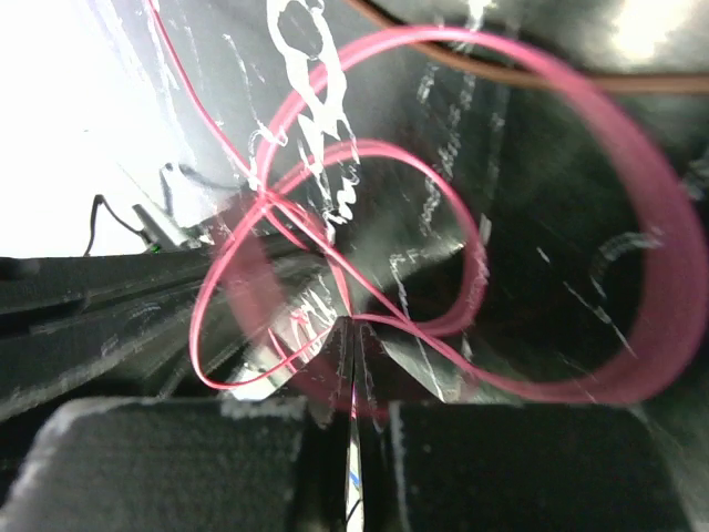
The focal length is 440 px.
> From the camera, how far is the point at [197, 201]?
~10.1 inches
> Which is closer to where the photo was taken from, the point at [293, 287] or the point at [409, 213]?
the point at [409, 213]
> From where this photo was taken, how far away is the point at [617, 245]?
~2.4 inches
> Camera-to-point at [122, 345] range?
~4.0 inches
> The point at [173, 308] — depth?
~4.3 inches
> Estimate the real-world distance between the point at [173, 308] and the point at [617, 245].
~3.8 inches
